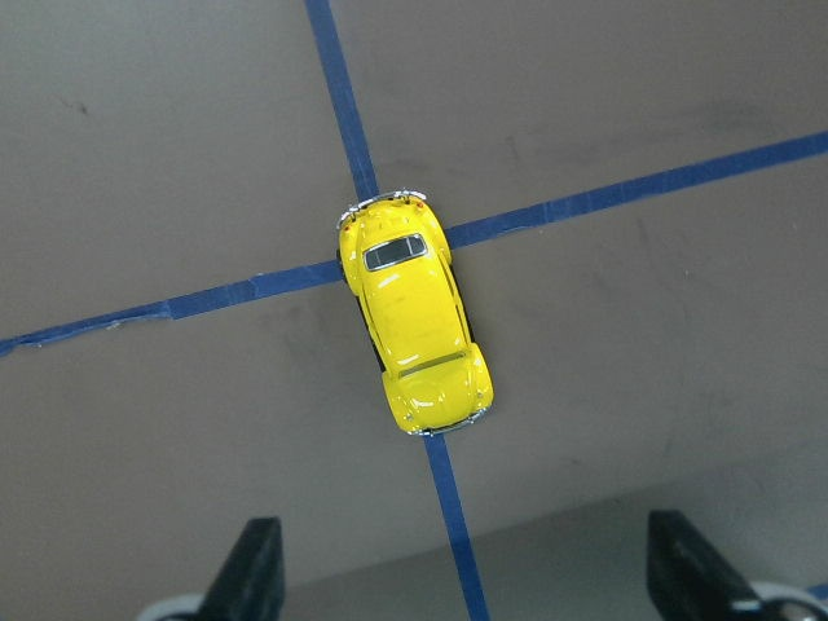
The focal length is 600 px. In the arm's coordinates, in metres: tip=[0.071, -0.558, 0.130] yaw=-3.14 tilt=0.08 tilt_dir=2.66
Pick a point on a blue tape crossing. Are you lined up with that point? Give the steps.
Blue tape crossing: at (313, 274)
Going straight down, the gripper lands at: (427, 409)
Error right in the picture ~ -0.049 m
Error up in the picture ~ 0.057 m
Picture right, in the arm's axes = (cos(yaw), sin(yaw)) = (cos(-3.14), sin(-3.14)) = (-1.000, -0.002)
Picture up, in the arm's axes = (-sin(yaw), cos(yaw)) = (0.002, -1.000)
Move = error right * picture right + error up * picture up = -0.049 * (-1.000, -0.002) + 0.057 * (0.002, -1.000) = (0.049, -0.057) m
Target = tip + move = (0.071, -0.558) + (0.049, -0.057) = (0.120, -0.615) m
Distance to move = sqrt(0.049**2 + (-0.057)**2) = 0.075 m
Lined up (within 0.02 m)? 0.075 >= 0.02, so no
